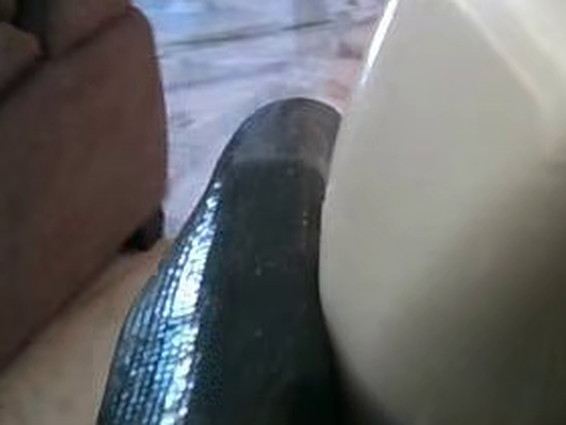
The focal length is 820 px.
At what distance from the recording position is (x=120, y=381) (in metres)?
0.060

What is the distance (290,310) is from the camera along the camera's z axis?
0.060 metres

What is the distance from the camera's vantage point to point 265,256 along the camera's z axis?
0.203 feet

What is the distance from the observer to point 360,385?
6.1cm

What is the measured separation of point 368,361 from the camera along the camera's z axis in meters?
0.060
